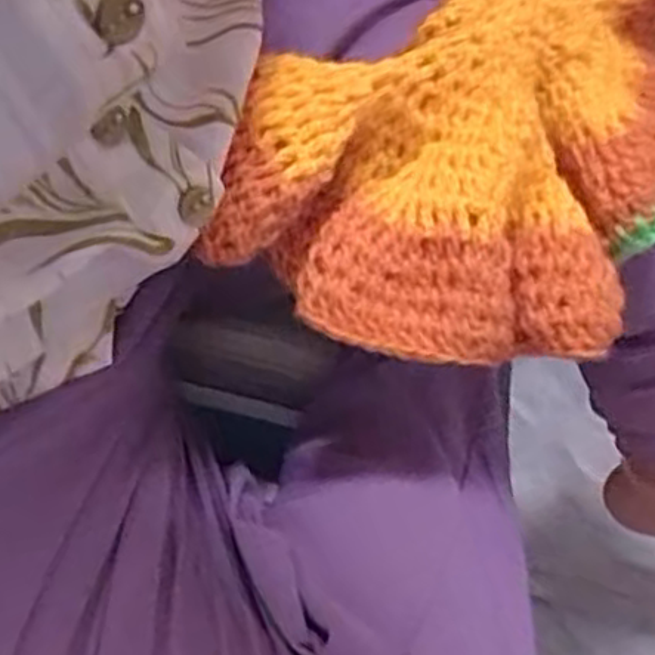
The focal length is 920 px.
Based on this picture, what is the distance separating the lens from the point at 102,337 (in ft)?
1.158

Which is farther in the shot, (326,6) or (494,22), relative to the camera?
(326,6)

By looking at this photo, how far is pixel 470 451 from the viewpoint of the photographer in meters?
0.401

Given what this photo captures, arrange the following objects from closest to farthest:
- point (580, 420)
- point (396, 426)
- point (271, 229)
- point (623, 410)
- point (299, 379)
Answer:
point (271, 229) < point (396, 426) < point (299, 379) < point (623, 410) < point (580, 420)

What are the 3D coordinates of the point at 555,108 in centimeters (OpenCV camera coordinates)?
(8.8, -8.4, 35.5)

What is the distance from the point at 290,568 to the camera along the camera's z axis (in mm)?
328

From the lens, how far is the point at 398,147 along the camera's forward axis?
13.73 inches

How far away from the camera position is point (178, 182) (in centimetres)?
29.9

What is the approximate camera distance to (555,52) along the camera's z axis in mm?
357

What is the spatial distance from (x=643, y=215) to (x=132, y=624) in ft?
0.736

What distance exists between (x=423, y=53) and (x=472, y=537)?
18.5cm

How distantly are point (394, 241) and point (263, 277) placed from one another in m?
0.187

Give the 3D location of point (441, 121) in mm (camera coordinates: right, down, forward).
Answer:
(42, -75, 336)

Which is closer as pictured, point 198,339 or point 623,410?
point 198,339

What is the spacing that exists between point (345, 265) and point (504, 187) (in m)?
0.063

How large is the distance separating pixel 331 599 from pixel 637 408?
0.324m

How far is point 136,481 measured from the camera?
345mm

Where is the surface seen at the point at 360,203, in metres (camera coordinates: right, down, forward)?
(0.011, -0.043, 0.320)

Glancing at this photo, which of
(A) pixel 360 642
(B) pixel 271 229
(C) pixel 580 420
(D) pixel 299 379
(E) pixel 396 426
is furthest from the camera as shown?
(C) pixel 580 420

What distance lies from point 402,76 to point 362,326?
9.6 centimetres

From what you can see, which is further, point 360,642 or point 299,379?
point 299,379

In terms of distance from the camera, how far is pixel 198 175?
30.2 centimetres

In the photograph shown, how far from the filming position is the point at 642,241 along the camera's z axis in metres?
0.331
